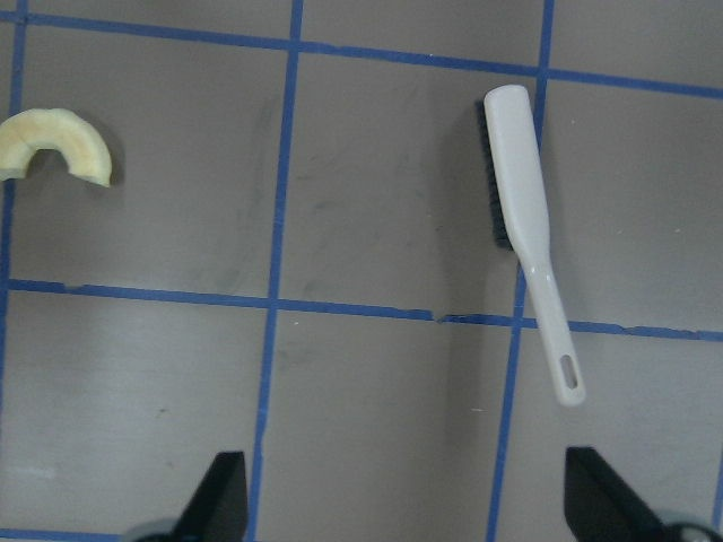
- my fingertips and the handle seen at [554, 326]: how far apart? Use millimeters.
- 333 mm
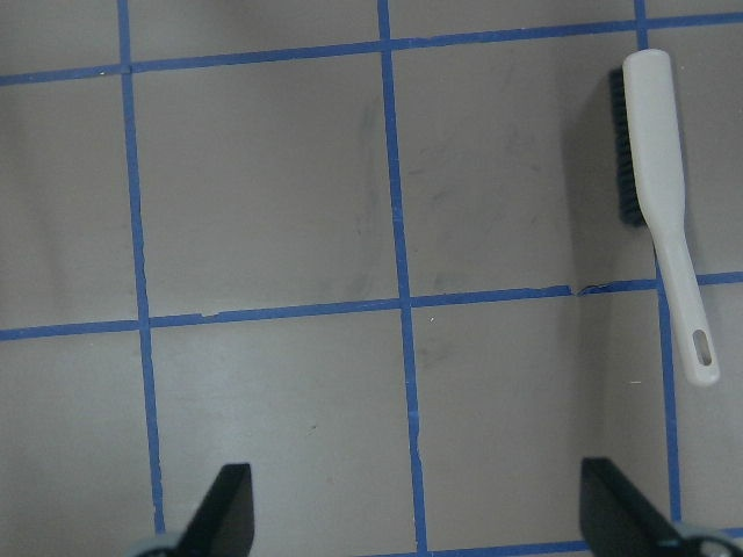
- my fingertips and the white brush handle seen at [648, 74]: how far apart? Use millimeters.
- 430 mm
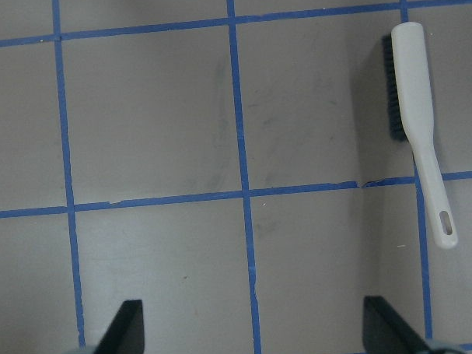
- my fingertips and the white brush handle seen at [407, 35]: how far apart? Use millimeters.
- 430 mm
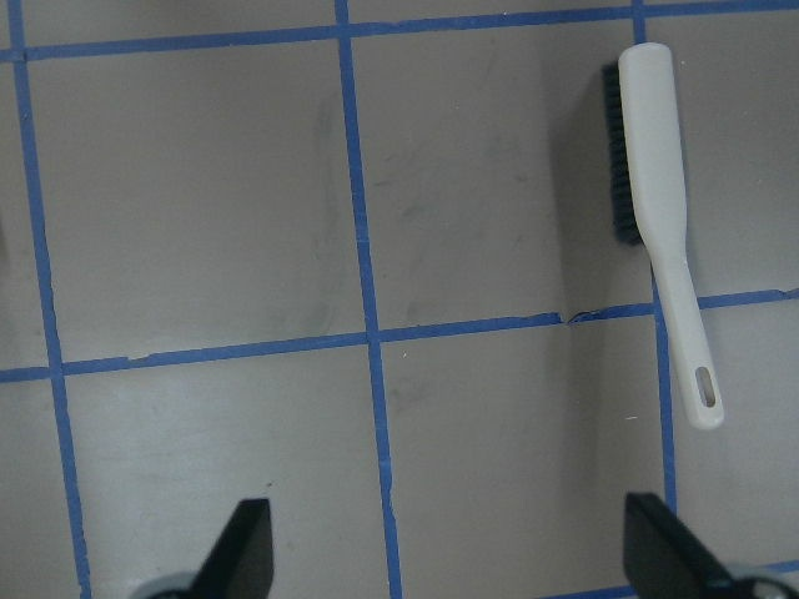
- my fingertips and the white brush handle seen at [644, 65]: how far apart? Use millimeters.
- 384 mm
